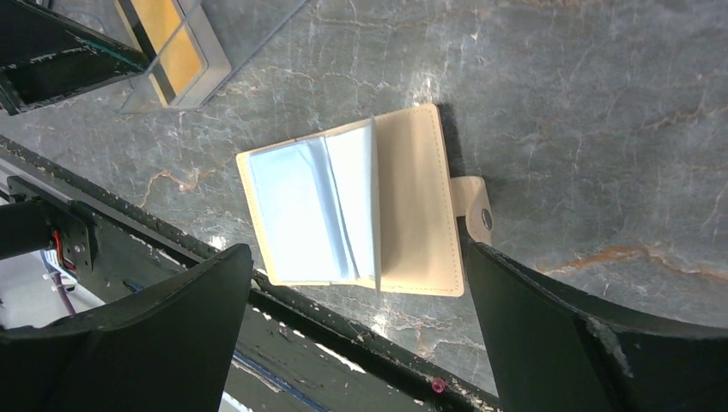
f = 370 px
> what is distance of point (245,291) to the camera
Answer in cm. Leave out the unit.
14.1
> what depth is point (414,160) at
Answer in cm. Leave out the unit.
20.4
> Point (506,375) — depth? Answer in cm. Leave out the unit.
11.0
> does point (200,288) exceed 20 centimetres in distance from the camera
No
